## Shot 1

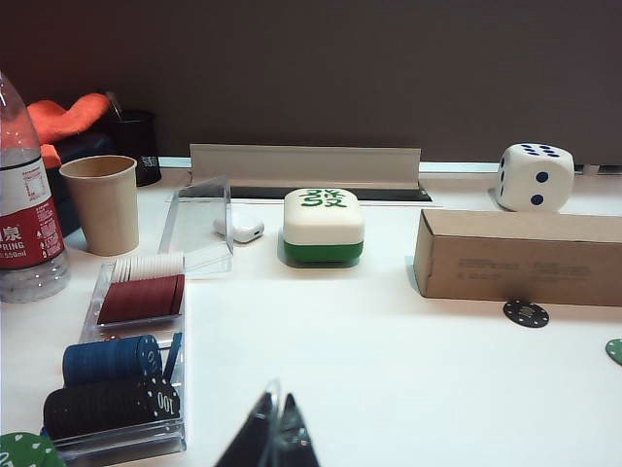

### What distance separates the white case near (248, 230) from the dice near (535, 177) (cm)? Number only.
38.4

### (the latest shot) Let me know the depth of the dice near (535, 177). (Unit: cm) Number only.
58.9

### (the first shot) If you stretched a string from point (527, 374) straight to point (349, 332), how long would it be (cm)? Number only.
14.0

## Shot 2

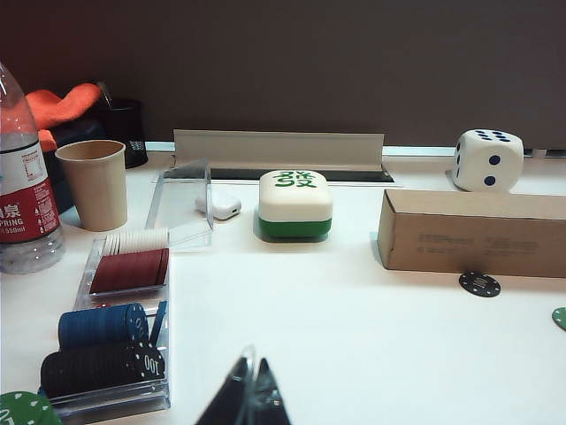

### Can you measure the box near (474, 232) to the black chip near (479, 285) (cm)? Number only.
5.3

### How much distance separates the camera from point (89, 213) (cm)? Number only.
47.2

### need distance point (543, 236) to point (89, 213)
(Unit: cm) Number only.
49.3

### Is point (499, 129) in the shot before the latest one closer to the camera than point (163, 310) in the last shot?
no

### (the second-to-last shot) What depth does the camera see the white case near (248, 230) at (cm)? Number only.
51.5

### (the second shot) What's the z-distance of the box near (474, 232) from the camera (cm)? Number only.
40.4

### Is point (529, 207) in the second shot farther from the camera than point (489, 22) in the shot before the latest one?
no

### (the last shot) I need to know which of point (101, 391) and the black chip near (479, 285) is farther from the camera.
black chip near (479, 285)

